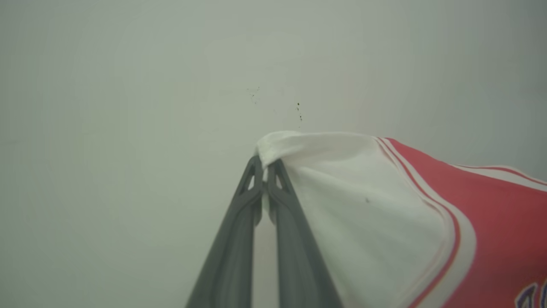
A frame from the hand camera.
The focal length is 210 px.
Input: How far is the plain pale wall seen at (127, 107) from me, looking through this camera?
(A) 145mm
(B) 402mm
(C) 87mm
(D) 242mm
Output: B
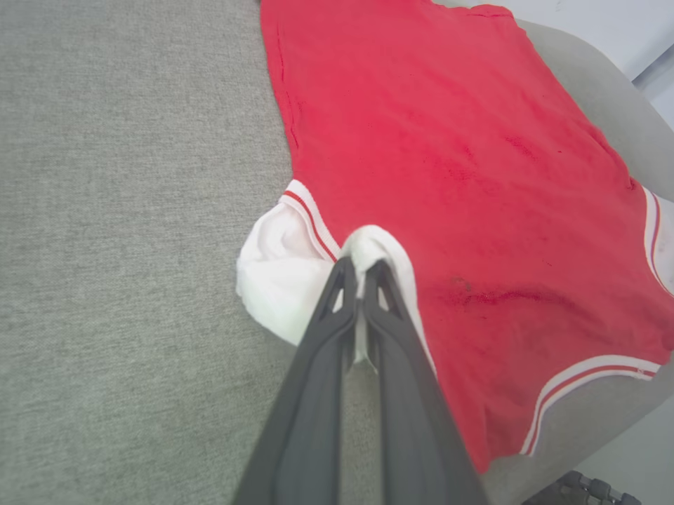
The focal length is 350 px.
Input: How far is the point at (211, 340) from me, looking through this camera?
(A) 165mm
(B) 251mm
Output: A
